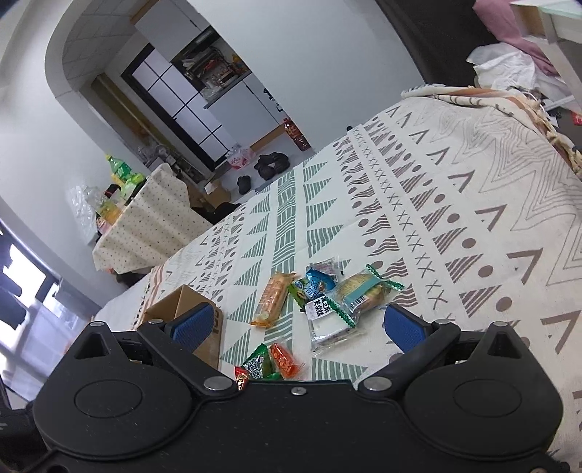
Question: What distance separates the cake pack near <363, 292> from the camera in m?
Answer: 0.296

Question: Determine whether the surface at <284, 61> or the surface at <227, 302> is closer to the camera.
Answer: surface at <227, 302>

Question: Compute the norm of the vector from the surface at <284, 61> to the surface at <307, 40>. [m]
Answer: 0.178

